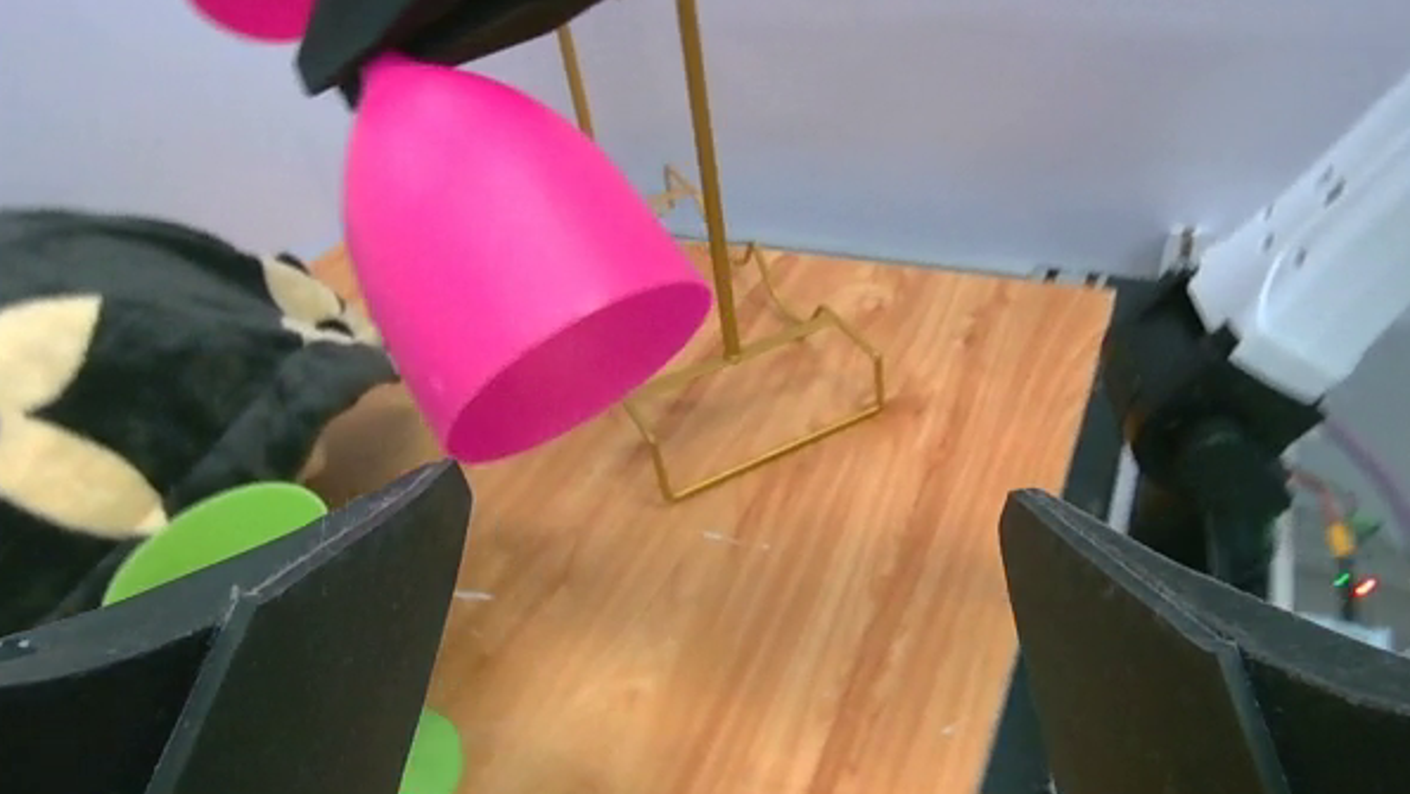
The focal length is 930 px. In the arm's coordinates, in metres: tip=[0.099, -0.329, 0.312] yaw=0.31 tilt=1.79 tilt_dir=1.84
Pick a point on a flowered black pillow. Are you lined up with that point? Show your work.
Flowered black pillow: pixel (157, 368)
Spot straight below the gripper: below the image
Offset right in the image: about -0.288 m
Offset up in the image: about 0.223 m
Image right, in the arm's axes = (cos(yaw), sin(yaw)) = (cos(0.31), sin(0.31)) = (0.952, 0.305)
Image up, in the arm's axes = (-sin(yaw), cos(yaw)) = (-0.305, 0.952)
Move = offset right * image right + offset up * image up = -0.288 * (0.952, 0.305) + 0.223 * (-0.305, 0.952) = (-0.342, 0.124) m
Goal = tip + move = (0.099, -0.329) + (-0.342, 0.124) = (-0.243, -0.205) m
Distance to move = sqrt((-0.342)^2 + 0.124^2) = 0.364 m
Lined up (within 0.02 m)? 0.364 >= 0.02, so no
